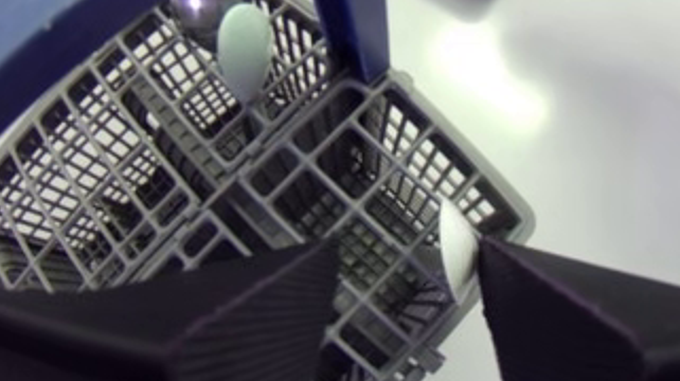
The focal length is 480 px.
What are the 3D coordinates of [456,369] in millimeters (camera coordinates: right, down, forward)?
(58, 95, 235)

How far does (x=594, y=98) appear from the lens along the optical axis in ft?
0.86

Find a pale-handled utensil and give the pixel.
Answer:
(242, 45)

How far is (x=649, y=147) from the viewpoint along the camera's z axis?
0.25 meters

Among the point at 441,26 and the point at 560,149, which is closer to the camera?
the point at 560,149

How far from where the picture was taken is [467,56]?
10.71 inches

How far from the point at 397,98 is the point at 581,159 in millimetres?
159

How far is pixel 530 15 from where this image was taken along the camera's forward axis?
0.907ft

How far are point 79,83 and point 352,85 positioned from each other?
0.10 m

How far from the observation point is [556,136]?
0.26 metres

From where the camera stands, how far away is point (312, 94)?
0.508 feet

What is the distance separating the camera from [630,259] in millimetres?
240

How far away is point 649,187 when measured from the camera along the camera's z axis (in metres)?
0.25

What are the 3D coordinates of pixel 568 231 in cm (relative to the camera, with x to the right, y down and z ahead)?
(12.6, 2.6, 24.6)

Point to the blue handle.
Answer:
(68, 53)

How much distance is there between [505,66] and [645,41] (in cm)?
11.2

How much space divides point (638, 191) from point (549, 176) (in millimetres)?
61

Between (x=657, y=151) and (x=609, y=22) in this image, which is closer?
(x=657, y=151)
